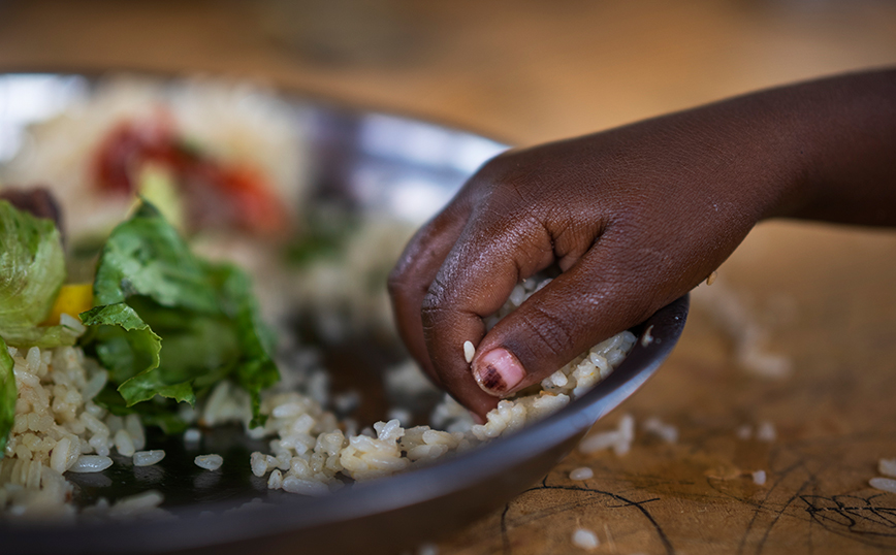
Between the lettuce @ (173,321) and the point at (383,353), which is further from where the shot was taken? the point at (383,353)
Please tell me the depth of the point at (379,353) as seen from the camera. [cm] about 30.1 cm
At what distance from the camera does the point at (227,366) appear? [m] about 0.252 m
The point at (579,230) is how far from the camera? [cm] about 21.6 cm
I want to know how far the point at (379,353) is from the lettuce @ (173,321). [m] about 0.073 m
